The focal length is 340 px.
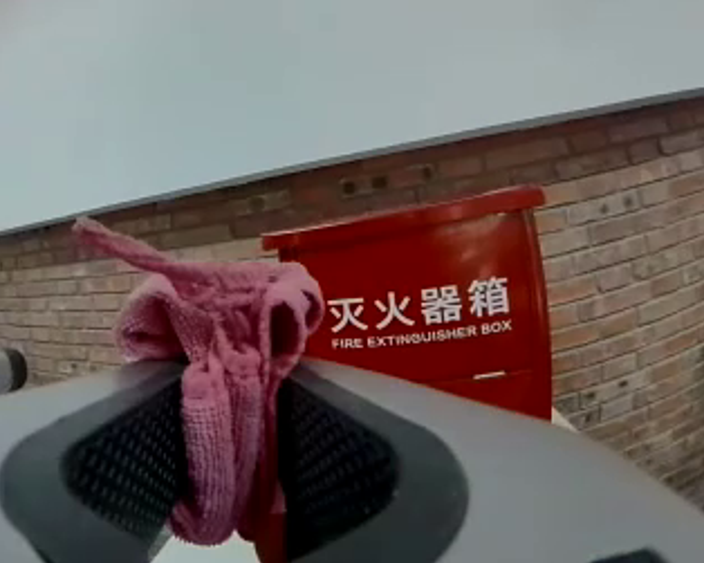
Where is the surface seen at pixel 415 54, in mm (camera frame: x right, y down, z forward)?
(175, -495, 686)

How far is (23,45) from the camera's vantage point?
664 mm

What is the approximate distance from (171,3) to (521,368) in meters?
1.15

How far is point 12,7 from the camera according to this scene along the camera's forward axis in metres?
0.63

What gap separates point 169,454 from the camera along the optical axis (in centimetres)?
8.8

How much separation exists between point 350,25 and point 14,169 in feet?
3.88

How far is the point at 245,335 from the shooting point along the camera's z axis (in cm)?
9.6

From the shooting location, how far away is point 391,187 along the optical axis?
2.797 feet

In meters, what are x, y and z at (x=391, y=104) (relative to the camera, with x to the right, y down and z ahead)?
(0.104, -0.378, 0.701)

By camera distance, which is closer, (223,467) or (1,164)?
(223,467)

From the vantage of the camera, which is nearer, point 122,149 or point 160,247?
point 122,149

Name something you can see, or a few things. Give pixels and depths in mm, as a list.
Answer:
- pink cloth (207,351): 92 mm

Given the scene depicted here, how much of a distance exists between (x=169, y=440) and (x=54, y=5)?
1526 mm

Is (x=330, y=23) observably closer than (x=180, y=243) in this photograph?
Yes

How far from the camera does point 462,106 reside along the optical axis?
700mm

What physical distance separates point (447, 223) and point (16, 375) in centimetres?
43.4

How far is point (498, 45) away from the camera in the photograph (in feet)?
2.23

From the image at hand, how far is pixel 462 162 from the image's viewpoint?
84.2cm
